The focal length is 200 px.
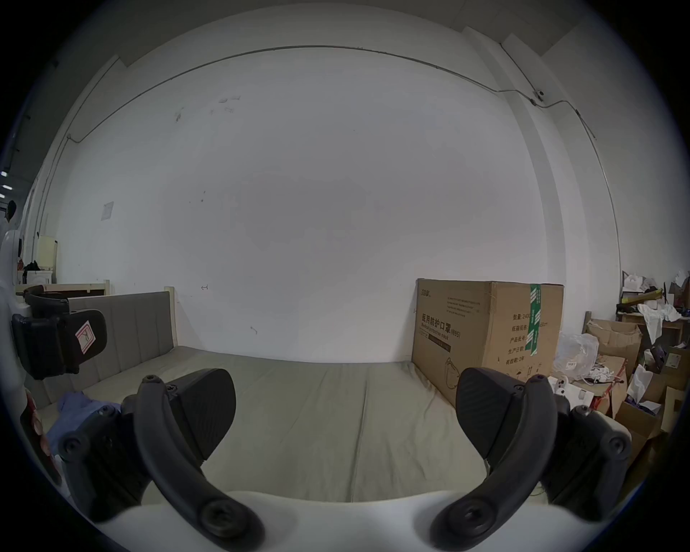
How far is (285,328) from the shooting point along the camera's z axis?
1070 mm

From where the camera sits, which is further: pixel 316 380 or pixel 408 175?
pixel 408 175

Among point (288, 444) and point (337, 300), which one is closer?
point (288, 444)

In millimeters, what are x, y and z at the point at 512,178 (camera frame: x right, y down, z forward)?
(1364, -801, 1164)

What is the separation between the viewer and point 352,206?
3.633 feet

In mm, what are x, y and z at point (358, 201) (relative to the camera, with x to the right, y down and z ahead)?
(75, -426, 1110)

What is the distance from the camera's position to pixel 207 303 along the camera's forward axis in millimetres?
1032

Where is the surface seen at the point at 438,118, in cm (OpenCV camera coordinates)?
(70.1, -118.9, 112.4)

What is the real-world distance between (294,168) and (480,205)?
1.249 metres

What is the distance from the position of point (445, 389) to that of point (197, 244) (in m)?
1.516

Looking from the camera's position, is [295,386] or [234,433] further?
[295,386]

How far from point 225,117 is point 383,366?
200.8 cm

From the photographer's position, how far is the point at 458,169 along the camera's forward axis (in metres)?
1.140

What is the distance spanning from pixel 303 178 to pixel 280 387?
1.092 m

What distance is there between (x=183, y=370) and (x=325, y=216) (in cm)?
109.7

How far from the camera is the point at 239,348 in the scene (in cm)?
104.2

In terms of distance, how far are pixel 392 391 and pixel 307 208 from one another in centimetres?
101.7

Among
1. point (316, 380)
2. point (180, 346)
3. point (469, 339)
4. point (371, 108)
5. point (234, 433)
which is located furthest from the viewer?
point (371, 108)

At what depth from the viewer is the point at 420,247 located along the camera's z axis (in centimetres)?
113.6

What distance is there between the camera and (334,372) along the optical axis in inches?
37.53

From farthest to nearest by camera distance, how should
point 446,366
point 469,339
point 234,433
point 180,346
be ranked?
point 180,346 > point 446,366 > point 469,339 > point 234,433

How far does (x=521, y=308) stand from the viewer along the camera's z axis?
53.7 centimetres

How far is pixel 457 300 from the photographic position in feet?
2.392
